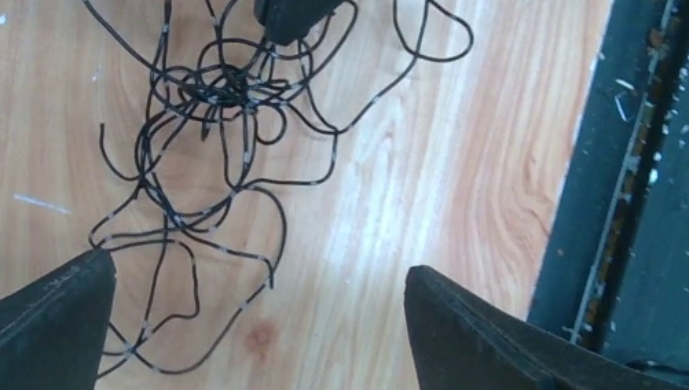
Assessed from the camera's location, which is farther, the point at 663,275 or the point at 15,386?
the point at 663,275

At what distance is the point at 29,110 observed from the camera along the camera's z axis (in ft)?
0.698

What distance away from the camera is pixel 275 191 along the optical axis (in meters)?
0.240

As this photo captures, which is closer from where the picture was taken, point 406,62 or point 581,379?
point 581,379

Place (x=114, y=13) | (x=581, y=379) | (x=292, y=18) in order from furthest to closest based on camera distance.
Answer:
(x=114, y=13)
(x=292, y=18)
(x=581, y=379)

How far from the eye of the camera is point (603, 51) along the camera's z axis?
27.7 cm

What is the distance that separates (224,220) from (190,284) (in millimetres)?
30

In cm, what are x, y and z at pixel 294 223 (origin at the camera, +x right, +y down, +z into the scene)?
(-2.1, 1.2, 24.4)

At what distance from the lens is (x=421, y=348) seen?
0.443 ft

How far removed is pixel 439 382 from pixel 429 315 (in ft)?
0.048

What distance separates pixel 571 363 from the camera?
9.1 centimetres

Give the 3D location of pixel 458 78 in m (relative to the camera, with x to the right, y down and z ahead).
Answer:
(0.045, -0.047, 0.251)

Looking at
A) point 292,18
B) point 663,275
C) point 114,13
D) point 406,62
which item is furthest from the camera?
point 663,275

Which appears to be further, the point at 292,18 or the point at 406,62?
the point at 406,62

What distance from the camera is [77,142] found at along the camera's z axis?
21.9 cm

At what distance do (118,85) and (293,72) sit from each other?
0.224ft

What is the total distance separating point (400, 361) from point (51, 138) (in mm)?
174

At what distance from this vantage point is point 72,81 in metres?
0.215

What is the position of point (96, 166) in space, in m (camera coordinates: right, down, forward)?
(-0.097, -0.011, 0.222)

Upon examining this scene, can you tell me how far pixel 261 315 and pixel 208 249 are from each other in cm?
3.6

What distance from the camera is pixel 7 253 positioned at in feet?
0.717

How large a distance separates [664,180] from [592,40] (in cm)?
7.2

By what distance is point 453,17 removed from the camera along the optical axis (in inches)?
9.69
